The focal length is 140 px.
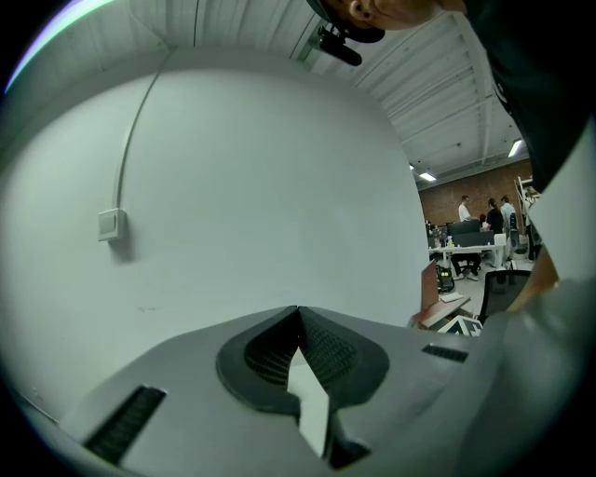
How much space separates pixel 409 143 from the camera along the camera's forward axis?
1.854m

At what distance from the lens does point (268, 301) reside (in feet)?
1.389

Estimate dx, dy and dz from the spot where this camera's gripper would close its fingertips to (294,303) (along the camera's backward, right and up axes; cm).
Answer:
(-35.0, -2.0, -16.9)

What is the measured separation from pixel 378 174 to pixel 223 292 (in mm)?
994

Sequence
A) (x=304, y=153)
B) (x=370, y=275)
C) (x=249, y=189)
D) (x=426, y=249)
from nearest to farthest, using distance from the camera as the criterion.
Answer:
(x=249, y=189)
(x=304, y=153)
(x=370, y=275)
(x=426, y=249)

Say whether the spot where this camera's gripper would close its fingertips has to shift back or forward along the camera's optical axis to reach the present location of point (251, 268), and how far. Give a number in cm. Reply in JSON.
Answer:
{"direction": "forward", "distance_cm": 30.6}

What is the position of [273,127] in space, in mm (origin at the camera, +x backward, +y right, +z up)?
(-497, -104, 471)

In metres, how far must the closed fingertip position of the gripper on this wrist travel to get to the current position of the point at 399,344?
0.073

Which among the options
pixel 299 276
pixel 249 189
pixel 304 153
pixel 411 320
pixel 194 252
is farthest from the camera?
pixel 411 320

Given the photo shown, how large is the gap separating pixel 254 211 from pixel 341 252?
0.374 meters

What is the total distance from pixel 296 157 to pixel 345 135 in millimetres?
411

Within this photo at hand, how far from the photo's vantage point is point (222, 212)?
1.294 feet

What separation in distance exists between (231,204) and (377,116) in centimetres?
147.2

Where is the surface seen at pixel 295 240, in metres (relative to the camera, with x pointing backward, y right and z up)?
(-0.487, -0.009, -0.007)

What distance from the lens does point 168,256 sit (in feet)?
1.032

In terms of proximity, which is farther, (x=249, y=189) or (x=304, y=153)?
(x=304, y=153)

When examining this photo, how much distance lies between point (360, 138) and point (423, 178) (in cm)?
372.8

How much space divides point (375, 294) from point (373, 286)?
5.2cm

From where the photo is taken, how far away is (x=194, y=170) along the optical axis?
363mm

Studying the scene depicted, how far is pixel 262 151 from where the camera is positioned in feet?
1.533

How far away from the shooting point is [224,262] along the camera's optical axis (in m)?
0.384

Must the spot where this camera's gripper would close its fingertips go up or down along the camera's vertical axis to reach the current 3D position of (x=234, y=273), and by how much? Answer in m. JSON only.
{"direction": "down", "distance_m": 0.050}

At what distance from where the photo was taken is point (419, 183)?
3.588m

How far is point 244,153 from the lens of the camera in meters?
0.438

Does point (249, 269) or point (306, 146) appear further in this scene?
point (306, 146)

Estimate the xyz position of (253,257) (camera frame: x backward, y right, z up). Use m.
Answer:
(-0.422, -0.137, -0.058)

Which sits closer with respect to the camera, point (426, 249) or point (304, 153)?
point (304, 153)
